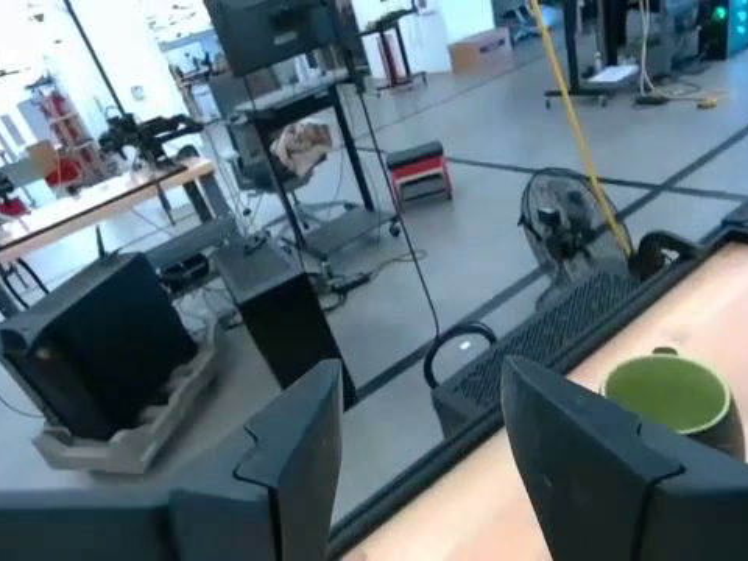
Q1. how much sideways and how much vertical for the gripper to target the dark green mug at <664, 387>
Round it. Use a full sentence.
A1. Pointing the fingers straight at the dark green mug at <664, 387> calls for a shift of 9 inches to the right and 6 inches down.

Q2. Distance from the jaw tips to the dark green mug at <664, 387> along the approach axis? Round it. Use a full sentence.
A2. Projected onto the approach axis, the distance from the fingertips to the dark green mug at <664, 387> comes to 10 inches.

